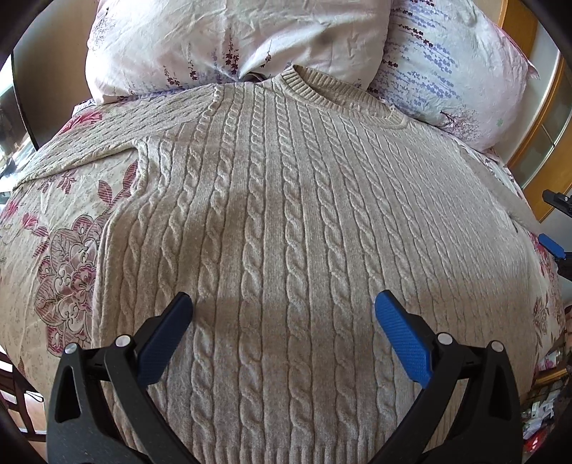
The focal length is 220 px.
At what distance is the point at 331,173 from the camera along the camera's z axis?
18.2 cm

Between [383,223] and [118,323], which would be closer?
[118,323]

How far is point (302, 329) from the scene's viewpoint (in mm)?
110

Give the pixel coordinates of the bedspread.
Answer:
[54,221]

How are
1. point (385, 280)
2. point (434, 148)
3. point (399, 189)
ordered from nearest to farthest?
point (385, 280), point (399, 189), point (434, 148)

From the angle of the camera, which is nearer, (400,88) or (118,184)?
(118,184)

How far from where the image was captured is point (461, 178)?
0.24m

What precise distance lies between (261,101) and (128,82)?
0.752 ft

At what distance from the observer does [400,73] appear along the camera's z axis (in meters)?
0.27

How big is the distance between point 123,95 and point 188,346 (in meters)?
0.42

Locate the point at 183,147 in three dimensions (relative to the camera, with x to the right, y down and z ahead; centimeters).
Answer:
(-8.7, -7.3, 16.4)

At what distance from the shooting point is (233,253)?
131 mm

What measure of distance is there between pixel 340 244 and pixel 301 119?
173 mm

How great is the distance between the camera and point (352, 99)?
0.29m

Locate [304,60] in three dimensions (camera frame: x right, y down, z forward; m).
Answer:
(0.027, -0.244, 0.239)

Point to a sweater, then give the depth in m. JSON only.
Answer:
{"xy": [279, 221], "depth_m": 0.146}

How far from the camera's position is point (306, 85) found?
268mm

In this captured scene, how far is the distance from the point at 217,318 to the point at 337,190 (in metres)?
0.13

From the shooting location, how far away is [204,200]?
13.8 cm
